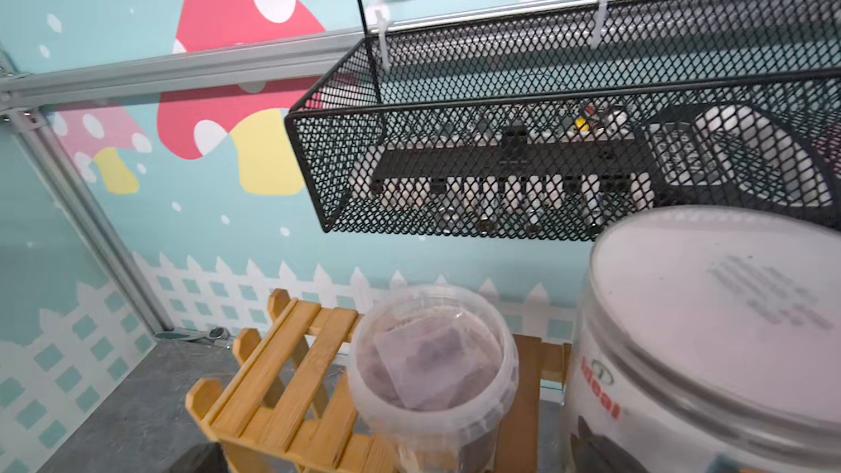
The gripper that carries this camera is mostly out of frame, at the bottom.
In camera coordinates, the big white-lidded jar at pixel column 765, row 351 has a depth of 9.2 centimeters.
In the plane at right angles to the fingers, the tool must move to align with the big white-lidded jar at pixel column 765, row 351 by 8.9 centimeters to the right and 2.7 centimeters up.
